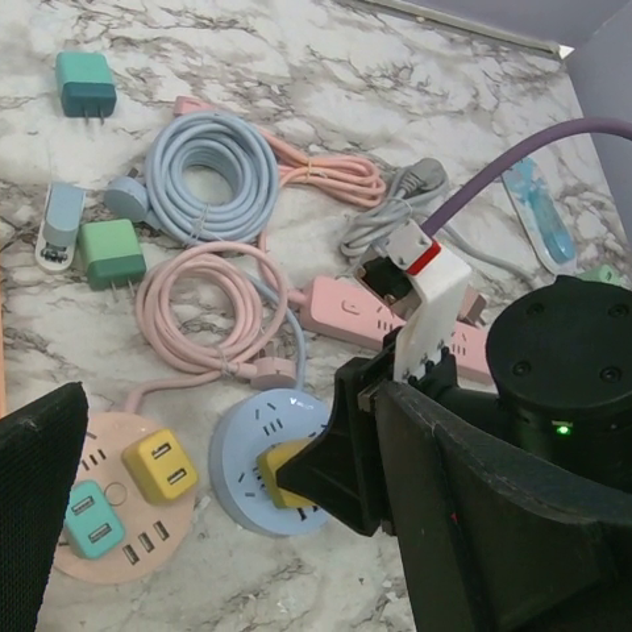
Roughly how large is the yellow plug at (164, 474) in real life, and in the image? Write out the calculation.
Physical span ≈ 4.0 cm
Opposite edges: (143, 439), (178, 497)
Span in pixels = √((178 - 143)² + (497 - 439)²) = 68 px
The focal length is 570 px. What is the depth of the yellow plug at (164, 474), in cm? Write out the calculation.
Depth = focal length × physical span / span in pixels = 570 × 4.0 / 68 = 33.5 cm
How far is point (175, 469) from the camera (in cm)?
34.4
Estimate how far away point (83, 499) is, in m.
0.318
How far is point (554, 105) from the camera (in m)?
0.792
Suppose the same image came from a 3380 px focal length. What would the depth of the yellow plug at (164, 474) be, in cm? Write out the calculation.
Depth = focal length × physical span / span in pixels = 3380 × 4.0 / 68 = 198.8 cm
